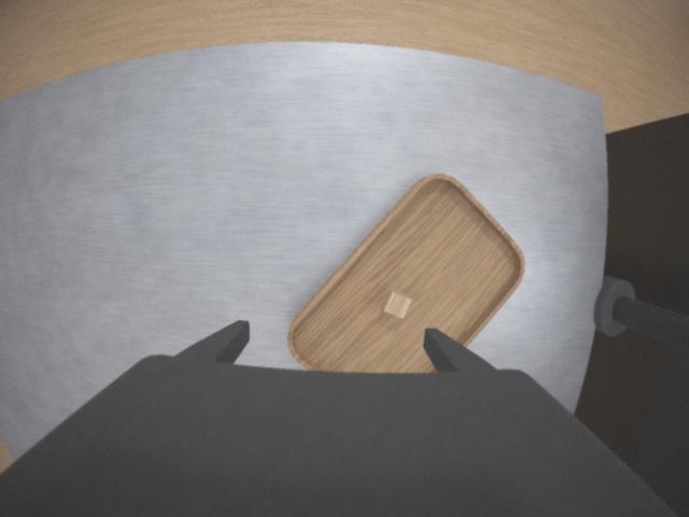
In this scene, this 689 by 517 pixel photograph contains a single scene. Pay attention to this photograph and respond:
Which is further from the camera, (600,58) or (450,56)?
(600,58)

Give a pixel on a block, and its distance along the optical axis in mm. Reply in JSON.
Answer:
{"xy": [395, 303], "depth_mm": 365}

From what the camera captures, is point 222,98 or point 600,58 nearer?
point 222,98

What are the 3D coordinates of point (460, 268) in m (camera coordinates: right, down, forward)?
(0.139, 0.012, 0.389)

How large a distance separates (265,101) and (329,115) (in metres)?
0.079

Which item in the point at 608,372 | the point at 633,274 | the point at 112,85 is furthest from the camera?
the point at 608,372

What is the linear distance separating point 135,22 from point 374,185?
4.133 ft

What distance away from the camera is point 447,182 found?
1.224 ft

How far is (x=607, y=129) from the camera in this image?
1.010 metres

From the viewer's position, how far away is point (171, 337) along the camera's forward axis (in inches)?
15.12

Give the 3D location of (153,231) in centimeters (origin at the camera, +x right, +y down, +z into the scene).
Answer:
(-23.5, -3.4, 36.8)

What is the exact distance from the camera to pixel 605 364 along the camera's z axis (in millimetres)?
561

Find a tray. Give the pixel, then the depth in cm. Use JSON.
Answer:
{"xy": [420, 264], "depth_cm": 38.6}

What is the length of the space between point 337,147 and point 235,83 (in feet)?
0.493

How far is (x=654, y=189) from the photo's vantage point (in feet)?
1.446

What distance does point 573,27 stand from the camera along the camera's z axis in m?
0.954

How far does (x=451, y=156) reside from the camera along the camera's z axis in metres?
0.377

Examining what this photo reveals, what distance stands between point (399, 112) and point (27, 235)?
0.571 m

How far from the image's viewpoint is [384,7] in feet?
3.037
